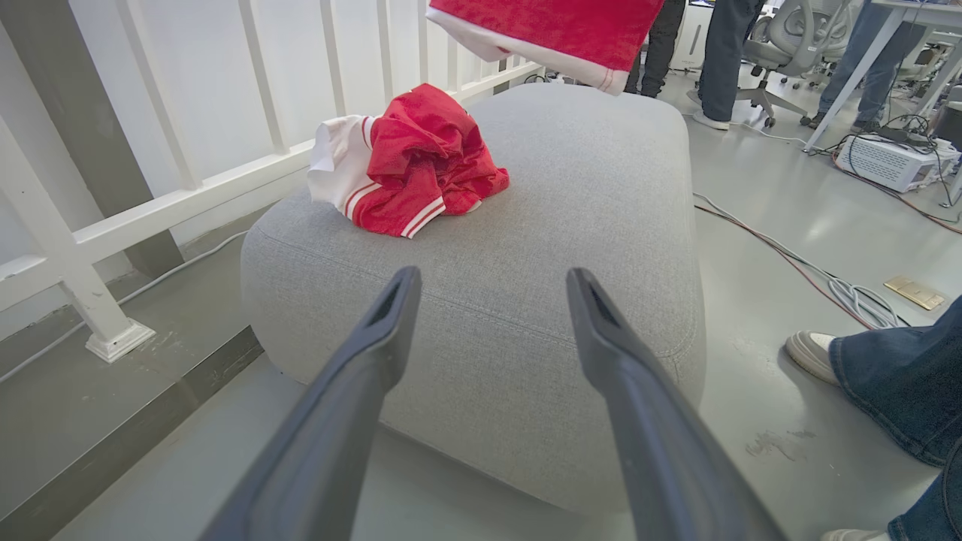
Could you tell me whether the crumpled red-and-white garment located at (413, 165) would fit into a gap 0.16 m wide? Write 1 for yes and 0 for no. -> 1
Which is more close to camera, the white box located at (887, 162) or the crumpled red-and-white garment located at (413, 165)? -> crumpled red-and-white garment
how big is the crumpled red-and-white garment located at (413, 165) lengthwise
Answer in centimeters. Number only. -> 19.2
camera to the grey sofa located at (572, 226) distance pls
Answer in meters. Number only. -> 0.412
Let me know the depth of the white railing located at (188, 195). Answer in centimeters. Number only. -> 60.8
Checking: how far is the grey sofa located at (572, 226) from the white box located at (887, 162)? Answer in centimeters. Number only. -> 218.6
